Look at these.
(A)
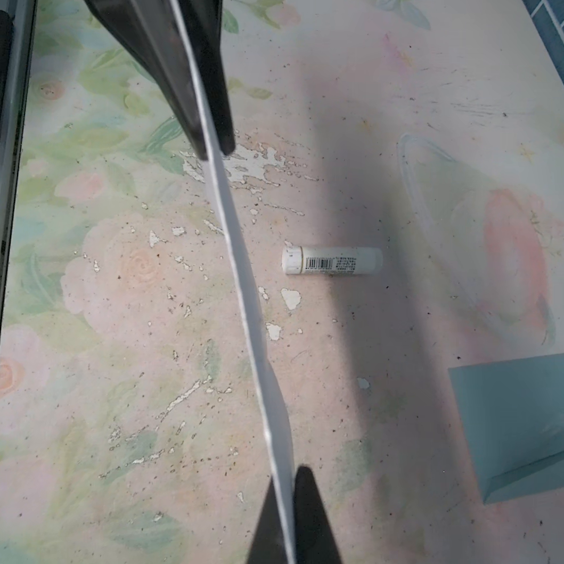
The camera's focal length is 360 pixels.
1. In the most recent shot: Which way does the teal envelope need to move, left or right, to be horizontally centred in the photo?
Left.
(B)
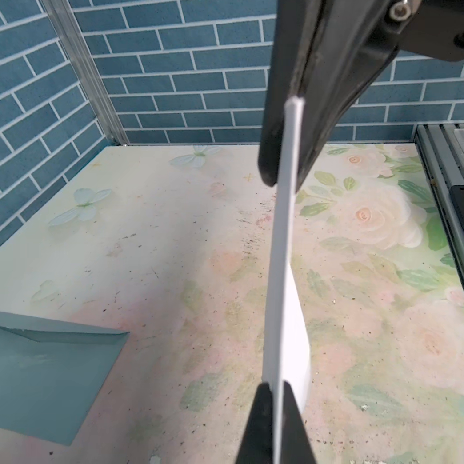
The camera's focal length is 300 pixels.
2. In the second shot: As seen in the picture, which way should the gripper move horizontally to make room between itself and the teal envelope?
Right.
